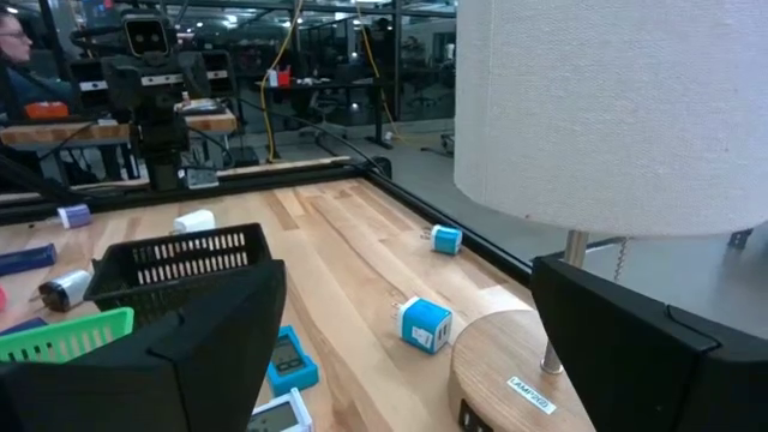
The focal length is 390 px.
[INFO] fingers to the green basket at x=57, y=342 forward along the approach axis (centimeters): 14
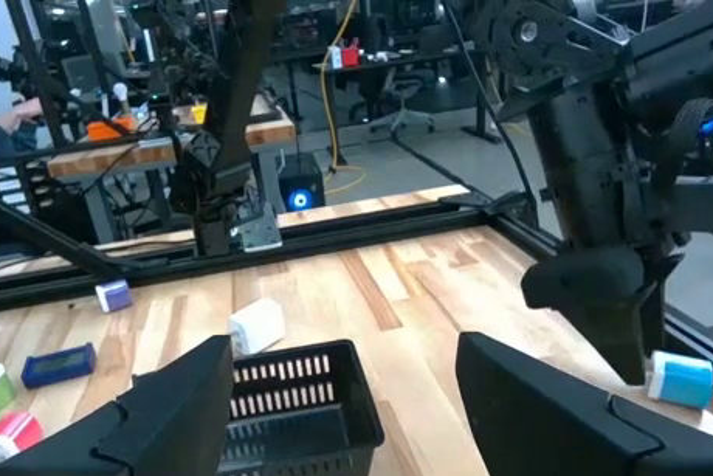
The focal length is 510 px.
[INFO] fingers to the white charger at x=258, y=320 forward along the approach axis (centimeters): 33
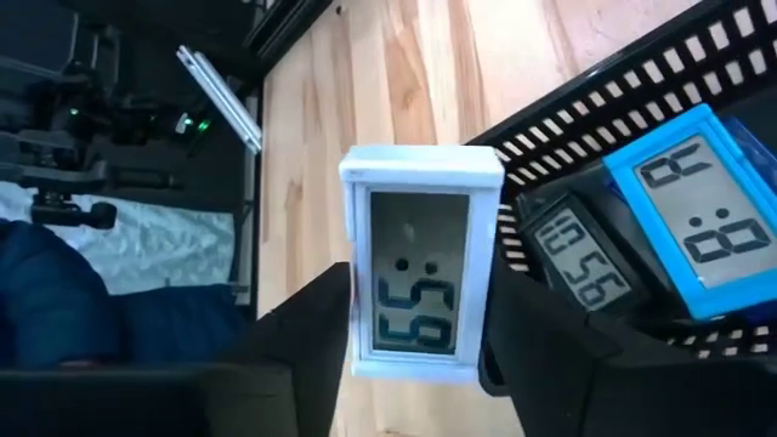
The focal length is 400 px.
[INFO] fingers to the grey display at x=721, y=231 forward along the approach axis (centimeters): 2
